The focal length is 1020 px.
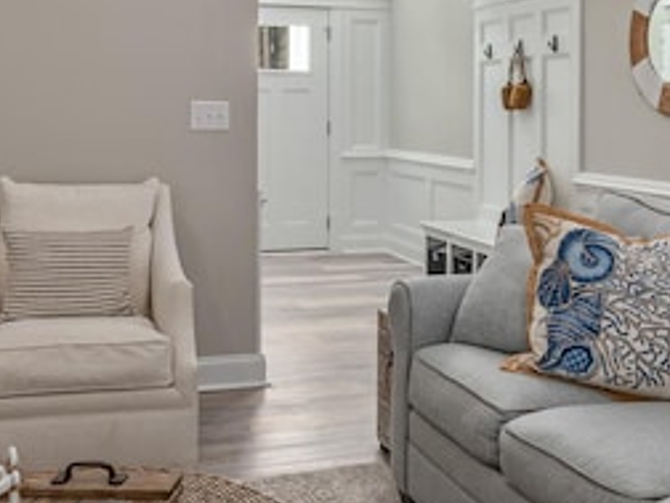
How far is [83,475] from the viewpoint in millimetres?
2215

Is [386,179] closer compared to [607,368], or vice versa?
[607,368]

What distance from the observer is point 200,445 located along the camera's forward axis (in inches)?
145

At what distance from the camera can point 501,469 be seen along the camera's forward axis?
244 cm

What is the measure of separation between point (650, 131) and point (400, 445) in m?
2.34

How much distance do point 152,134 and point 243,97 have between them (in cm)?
41

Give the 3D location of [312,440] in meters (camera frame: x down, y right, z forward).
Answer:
(0.66, -0.08, 3.70)

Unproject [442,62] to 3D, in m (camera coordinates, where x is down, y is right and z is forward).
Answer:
(-1.35, 0.77, 7.15)

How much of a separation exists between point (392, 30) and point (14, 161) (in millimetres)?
4581

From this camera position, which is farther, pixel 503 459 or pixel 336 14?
pixel 336 14

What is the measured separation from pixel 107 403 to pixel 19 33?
63.9 inches

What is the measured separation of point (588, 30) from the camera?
5.11 metres

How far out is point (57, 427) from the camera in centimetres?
317

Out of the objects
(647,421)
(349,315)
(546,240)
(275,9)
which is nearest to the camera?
(647,421)

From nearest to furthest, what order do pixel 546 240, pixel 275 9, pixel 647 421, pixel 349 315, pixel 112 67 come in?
pixel 647 421 → pixel 546 240 → pixel 112 67 → pixel 349 315 → pixel 275 9

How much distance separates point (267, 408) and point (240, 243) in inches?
27.7

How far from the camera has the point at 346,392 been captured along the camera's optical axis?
426 cm

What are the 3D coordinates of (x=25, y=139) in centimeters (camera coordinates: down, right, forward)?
(-45, -123, 403)

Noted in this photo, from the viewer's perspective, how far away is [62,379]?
10.3 ft

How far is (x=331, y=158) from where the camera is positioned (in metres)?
8.13

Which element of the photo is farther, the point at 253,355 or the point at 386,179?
the point at 386,179

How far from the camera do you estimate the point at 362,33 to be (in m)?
8.02

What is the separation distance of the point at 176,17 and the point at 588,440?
2653 mm
